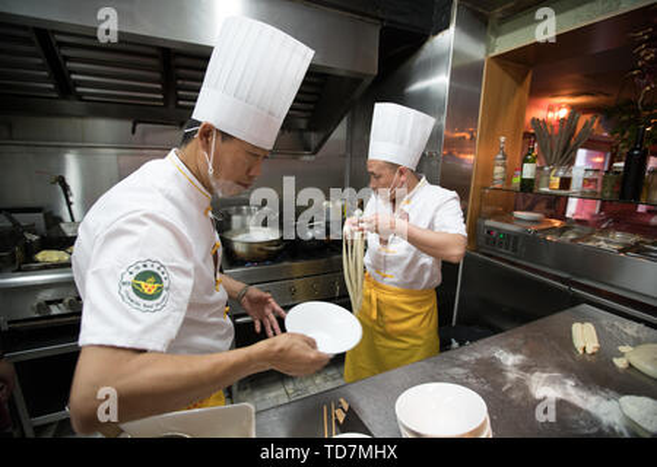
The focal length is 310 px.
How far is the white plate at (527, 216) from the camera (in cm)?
227.8
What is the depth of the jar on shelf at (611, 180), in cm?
177.7
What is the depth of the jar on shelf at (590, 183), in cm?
190.3
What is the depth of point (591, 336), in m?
1.178
